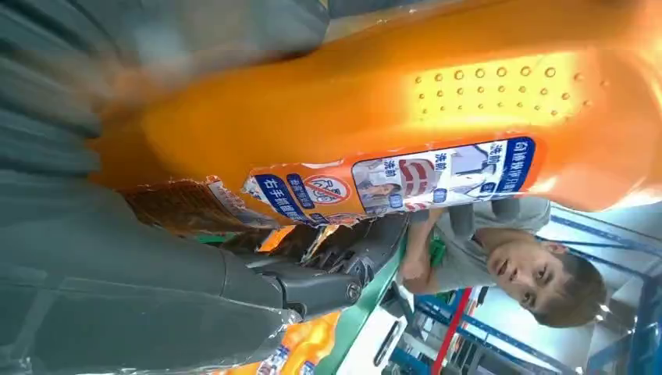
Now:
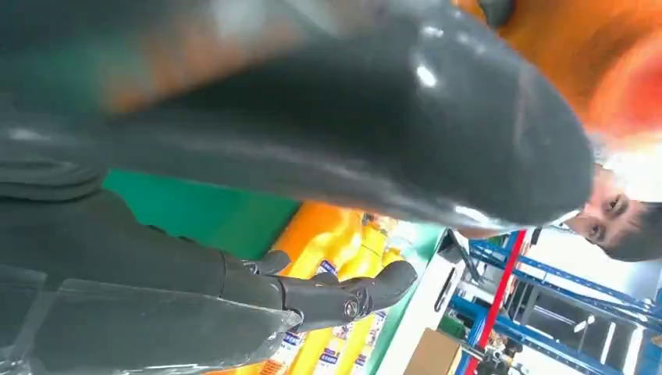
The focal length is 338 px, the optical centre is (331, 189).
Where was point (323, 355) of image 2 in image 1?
out of view
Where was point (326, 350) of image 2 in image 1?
out of view
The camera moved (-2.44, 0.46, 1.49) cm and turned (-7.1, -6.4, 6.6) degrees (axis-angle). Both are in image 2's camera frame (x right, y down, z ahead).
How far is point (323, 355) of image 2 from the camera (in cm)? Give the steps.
In image 1: out of view, so can't triangulate
Depth ≈ 39.7 cm
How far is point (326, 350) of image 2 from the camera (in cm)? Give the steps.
In image 1: out of view, so can't triangulate
Depth ≈ 40.1 cm
